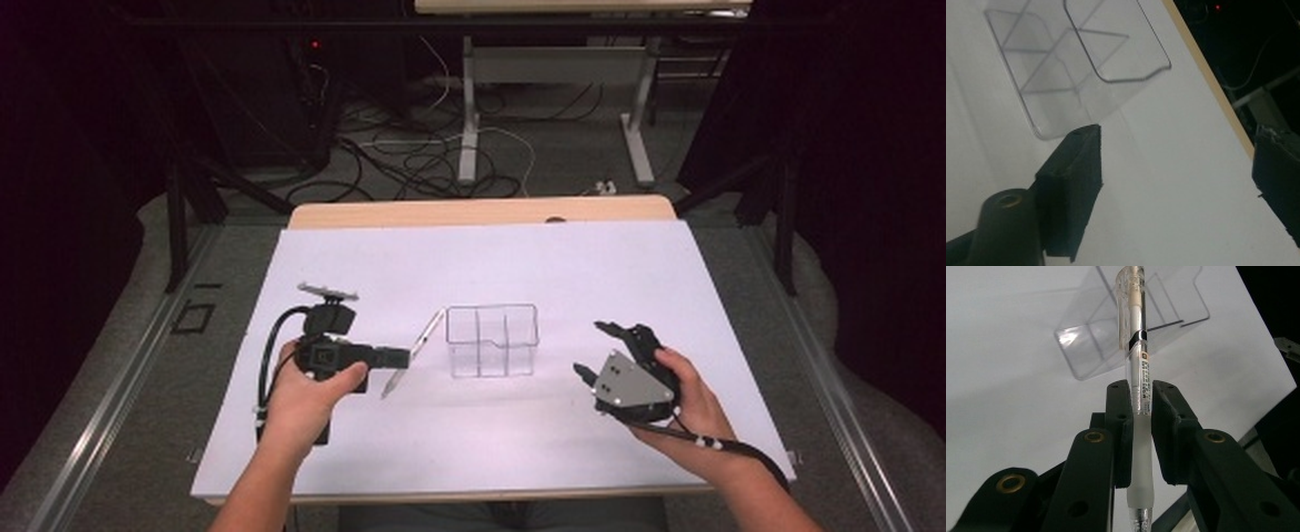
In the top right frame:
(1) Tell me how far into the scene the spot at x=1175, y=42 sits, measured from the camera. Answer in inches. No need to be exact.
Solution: 18 in
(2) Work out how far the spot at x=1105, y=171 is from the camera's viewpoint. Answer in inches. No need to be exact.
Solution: 10 in
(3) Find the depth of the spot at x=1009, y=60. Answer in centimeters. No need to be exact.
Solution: 24 cm
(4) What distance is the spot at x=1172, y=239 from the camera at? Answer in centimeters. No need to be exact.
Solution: 27 cm
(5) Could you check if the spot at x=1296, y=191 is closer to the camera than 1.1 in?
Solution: no
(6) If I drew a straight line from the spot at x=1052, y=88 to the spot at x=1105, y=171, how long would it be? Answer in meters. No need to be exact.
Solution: 0.09 m
